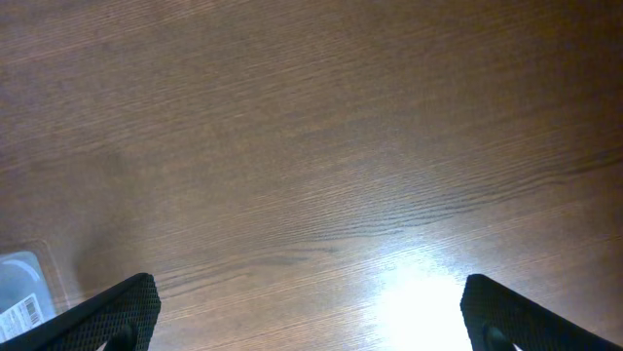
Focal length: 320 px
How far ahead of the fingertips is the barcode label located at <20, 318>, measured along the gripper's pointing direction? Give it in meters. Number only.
0.139
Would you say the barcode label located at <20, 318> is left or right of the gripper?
left
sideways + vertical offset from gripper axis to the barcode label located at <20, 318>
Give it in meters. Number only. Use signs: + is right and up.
-0.272, -0.174
